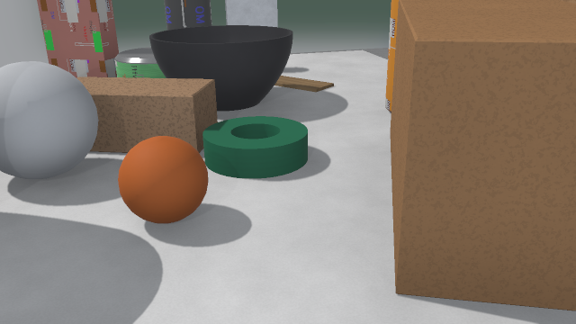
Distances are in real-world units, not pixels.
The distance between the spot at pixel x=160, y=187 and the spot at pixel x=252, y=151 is 0.079 m.
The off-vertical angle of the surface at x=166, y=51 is 7°.
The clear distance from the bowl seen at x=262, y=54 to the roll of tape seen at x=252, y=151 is 0.063 m.
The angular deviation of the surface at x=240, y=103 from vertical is 41°.
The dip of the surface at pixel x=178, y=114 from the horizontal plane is 90°.
